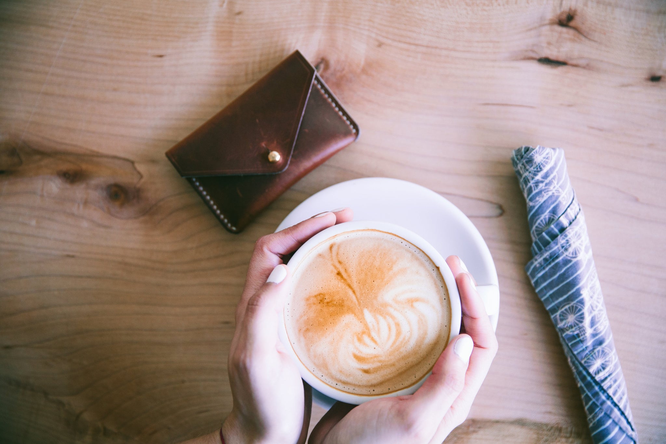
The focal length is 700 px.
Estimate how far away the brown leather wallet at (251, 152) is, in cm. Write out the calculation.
Endpoints: (197, 192), (329, 89)
Physical size ~ 12.0 cm
Size in pixels = sqrt((329 - 197)**2 + (192 - 89)**2) = 167 px
Depth = focal length * physical size / size in pixels = 700 * 12.0 / 167 = 50.3 cm
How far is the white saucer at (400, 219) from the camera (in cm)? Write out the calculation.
Endpoints: (360, 178), (358, 404)
Physical size ~ 15.4 cm
Size in pixels = sqrt((360 - 358)**2 + (404 - 178)**2) = 226 px
Depth = focal length * physical size / size in pixels = 700 * 15.4 / 226 = 47.7 cm
